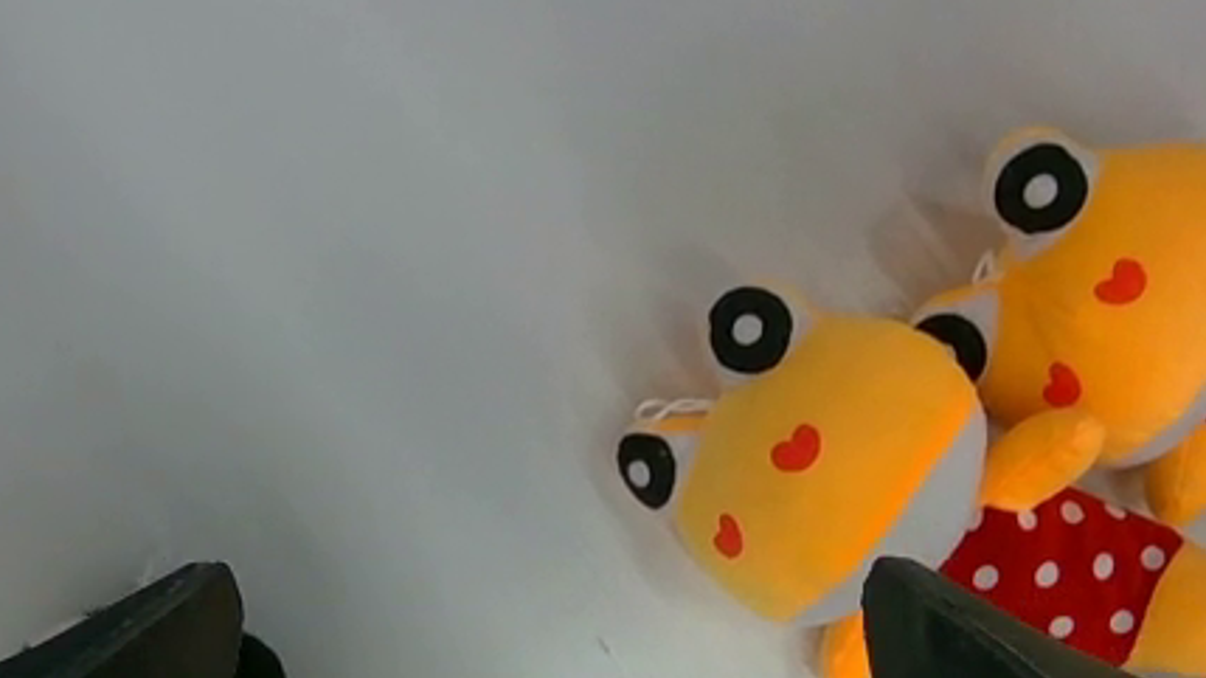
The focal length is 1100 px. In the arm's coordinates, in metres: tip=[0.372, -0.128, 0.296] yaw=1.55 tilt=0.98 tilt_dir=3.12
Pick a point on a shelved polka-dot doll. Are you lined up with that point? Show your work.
Shelved polka-dot doll: pixel (1159, 293)
Where the gripper would land if it went straight down: (559, 578)
Gap right in the picture ≈ 0.189 m
Gap up in the picture ≈ 0.088 m
Picture right, in the arm's axes = (cos(yaw), sin(yaw)) = (cos(1.55), sin(1.55)) = (0.021, 1.000)
Picture up, in the arm's axes = (-sin(yaw), cos(yaw)) = (-1.000, 0.021)
Move = gap right × picture right + gap up × picture up = 0.189 × (0.021, 1.000) + 0.088 × (-1.000, 0.021) = (-0.084, 0.191) m
Goal = tip + move = (0.372, -0.128) + (-0.084, 0.191) = (0.288, 0.063) m
Length of the move = √((-0.084)² + 0.191²) = 0.209 m
Lined up (within 0.02 m)? 0.209 ≥ 0.02, so no
